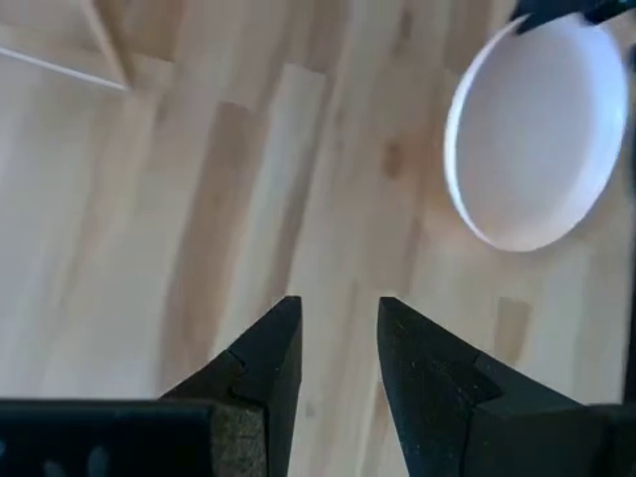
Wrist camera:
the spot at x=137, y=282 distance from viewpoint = 31 cm.
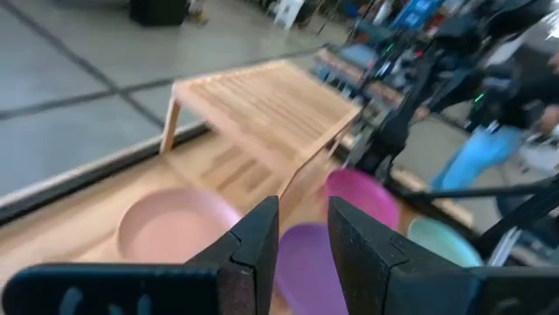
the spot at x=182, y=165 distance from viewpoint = 57 cm.
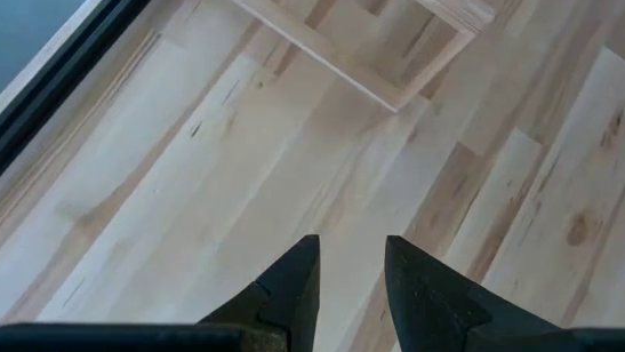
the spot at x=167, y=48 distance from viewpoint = 35 cm.
